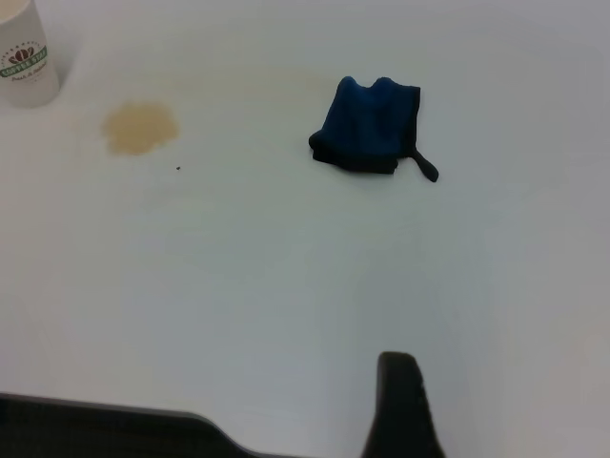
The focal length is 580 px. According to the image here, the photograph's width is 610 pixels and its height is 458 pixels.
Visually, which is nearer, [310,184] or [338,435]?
[338,435]

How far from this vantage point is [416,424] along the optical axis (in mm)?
98

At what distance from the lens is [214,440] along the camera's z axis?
454mm

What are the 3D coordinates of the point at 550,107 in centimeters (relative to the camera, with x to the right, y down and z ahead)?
(27.2, -13.7, 63.4)

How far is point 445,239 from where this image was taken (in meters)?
0.548

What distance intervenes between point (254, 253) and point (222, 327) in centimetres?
7.8

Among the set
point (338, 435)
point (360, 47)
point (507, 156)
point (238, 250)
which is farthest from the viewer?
point (360, 47)

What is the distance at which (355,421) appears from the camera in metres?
0.461

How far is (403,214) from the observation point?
1.850 ft

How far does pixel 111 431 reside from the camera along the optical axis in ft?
1.499

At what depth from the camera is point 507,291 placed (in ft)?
1.702

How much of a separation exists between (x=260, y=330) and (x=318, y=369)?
0.061m

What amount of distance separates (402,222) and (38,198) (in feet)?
1.178

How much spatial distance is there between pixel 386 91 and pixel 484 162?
0.131 meters

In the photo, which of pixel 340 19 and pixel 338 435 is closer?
pixel 338 435

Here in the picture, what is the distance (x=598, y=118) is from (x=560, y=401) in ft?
1.052

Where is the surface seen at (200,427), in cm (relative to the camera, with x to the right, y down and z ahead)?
(-7.8, 15.3, 45.9)

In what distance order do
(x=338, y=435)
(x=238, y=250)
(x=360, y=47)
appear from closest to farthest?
1. (x=338, y=435)
2. (x=238, y=250)
3. (x=360, y=47)

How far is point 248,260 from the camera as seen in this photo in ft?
1.770

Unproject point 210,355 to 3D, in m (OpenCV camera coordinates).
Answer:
(-0.076, 0.103, 0.491)

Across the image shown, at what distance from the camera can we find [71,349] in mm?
496

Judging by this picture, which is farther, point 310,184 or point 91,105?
point 91,105

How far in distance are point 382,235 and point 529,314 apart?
14.5cm
